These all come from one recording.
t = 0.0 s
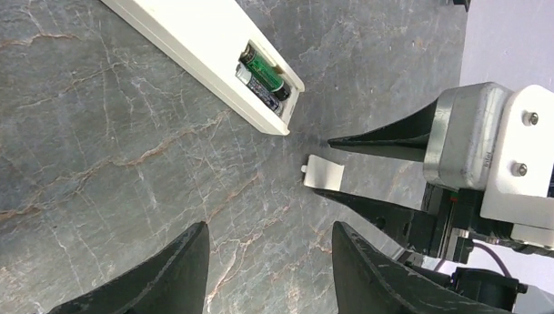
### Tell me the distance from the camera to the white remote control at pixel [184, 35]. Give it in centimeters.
16.2 centimeters

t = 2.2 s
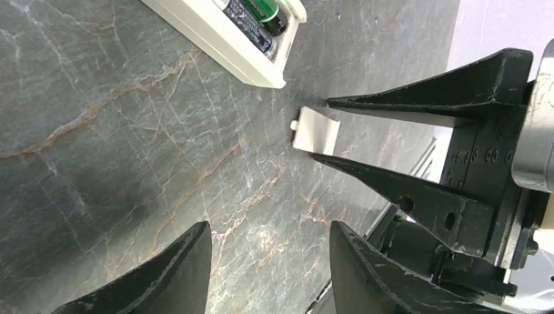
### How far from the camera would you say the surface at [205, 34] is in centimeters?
12.7 centimeters

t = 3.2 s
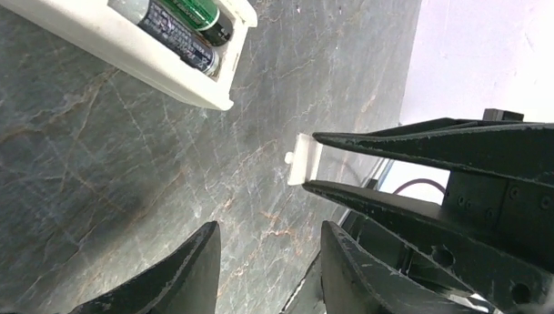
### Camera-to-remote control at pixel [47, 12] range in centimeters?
7.5 centimeters

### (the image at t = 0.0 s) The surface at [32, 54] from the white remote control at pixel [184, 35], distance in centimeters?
5.5 centimeters

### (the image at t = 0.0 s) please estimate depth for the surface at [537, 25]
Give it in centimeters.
64.2 centimeters

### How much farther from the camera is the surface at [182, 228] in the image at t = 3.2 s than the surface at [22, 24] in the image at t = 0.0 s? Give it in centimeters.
2.6 centimeters

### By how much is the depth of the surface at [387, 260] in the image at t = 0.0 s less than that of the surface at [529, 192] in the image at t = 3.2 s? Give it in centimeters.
4.9 centimeters

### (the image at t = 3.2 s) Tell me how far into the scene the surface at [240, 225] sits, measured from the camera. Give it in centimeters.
20.6 centimeters

